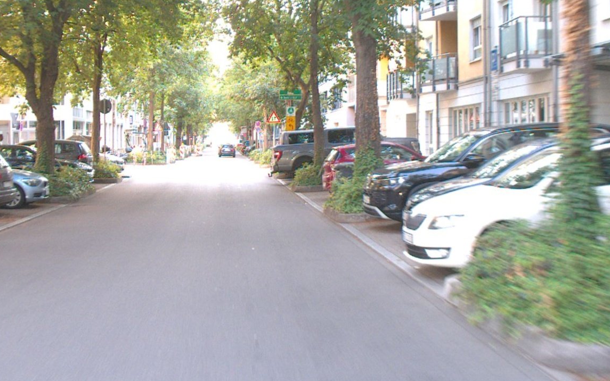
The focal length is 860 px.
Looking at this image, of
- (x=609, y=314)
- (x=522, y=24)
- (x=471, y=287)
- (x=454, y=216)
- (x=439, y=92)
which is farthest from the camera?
(x=439, y=92)

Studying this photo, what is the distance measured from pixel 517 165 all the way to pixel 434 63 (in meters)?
23.8

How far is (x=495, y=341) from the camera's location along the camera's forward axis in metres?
7.08

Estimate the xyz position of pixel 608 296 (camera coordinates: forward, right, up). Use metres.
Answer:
(6.37, 2.16, -0.72)

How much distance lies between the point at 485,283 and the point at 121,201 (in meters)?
17.5

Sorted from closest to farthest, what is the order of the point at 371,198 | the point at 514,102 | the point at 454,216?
the point at 454,216 → the point at 371,198 → the point at 514,102

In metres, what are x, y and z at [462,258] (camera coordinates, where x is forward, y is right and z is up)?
(9.83, 1.75, -0.72)

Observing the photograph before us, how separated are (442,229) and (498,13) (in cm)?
1995

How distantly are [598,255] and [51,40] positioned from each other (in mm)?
19774

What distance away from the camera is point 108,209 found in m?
20.8

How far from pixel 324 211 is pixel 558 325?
13.8m

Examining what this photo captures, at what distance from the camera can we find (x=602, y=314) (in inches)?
250

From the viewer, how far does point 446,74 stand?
33715mm

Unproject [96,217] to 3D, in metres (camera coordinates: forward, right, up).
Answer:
(18.35, -4.50, -0.57)

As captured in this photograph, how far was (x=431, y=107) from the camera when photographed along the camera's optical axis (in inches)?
1483

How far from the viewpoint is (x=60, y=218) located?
18.5 m

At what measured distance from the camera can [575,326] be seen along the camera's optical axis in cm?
633

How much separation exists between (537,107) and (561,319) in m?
20.0

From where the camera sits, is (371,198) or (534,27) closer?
(371,198)

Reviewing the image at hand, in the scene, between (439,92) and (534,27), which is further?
(439,92)

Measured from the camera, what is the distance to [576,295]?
6.56m

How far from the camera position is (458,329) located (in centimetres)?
745

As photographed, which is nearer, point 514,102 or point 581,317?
point 581,317
